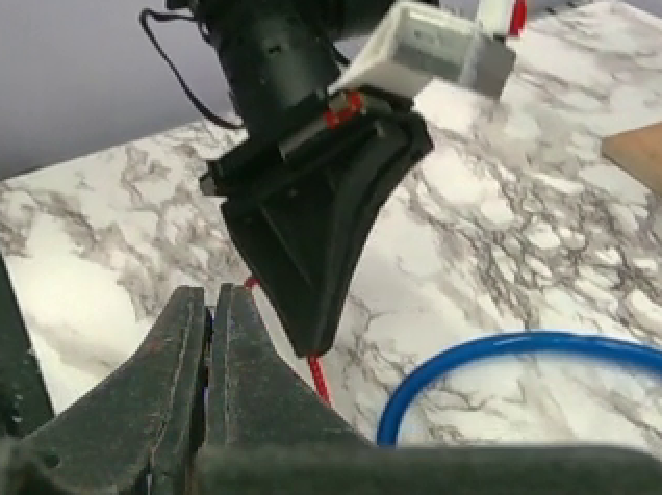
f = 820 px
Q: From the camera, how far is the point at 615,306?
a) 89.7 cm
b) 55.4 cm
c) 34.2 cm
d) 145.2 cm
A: b) 55.4 cm
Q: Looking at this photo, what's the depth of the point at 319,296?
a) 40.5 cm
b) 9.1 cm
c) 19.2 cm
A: a) 40.5 cm
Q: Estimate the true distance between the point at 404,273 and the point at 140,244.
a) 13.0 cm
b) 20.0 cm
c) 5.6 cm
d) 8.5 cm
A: b) 20.0 cm
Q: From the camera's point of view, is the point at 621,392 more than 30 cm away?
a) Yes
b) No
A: a) Yes
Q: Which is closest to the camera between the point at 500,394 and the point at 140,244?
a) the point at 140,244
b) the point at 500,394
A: b) the point at 500,394
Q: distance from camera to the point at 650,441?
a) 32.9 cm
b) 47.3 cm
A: b) 47.3 cm
